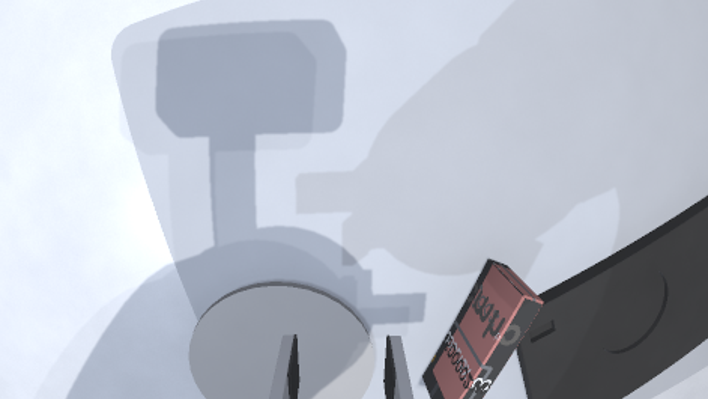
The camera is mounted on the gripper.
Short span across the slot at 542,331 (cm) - 0.8 centimetres
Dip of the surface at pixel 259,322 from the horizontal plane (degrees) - 0°
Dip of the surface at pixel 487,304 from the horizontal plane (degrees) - 90°
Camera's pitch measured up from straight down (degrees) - 17°
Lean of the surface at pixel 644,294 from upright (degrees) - 90°
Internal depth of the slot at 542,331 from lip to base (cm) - 0.3 centimetres
